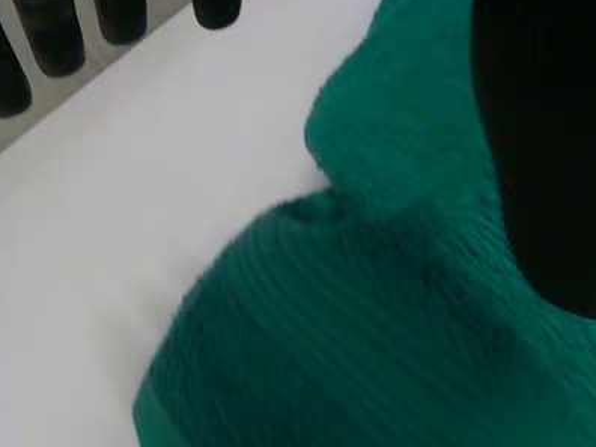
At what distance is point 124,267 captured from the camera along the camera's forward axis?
33.3 cm

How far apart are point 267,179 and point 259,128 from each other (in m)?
0.063

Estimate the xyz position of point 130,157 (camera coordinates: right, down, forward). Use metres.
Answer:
(-0.131, -0.052, 0.449)

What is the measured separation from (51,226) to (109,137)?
11.9 centimetres

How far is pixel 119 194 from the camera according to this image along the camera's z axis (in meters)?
0.408

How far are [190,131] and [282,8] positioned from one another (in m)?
0.182

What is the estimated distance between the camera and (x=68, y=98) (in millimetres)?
698

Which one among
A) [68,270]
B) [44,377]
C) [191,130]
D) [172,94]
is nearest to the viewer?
[44,377]

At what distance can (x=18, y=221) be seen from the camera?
461 millimetres

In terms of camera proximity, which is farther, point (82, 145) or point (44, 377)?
point (82, 145)

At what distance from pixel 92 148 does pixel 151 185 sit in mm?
148

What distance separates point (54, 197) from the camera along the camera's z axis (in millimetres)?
462

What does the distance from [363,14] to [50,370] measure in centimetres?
32.6

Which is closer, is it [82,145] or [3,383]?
[3,383]

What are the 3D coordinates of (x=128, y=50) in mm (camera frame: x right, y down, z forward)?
(-213, -218, 725)

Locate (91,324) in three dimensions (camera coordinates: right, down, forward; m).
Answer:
(-0.111, 0.054, 0.305)

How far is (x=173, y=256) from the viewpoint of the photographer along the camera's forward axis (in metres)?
0.318

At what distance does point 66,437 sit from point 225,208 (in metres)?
0.145

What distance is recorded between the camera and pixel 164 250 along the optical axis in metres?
0.327

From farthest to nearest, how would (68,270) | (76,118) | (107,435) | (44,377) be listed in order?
(76,118) > (68,270) > (44,377) > (107,435)

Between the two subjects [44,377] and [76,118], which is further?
[76,118]

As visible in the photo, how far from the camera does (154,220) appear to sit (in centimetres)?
35.7

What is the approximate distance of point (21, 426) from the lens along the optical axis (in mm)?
268
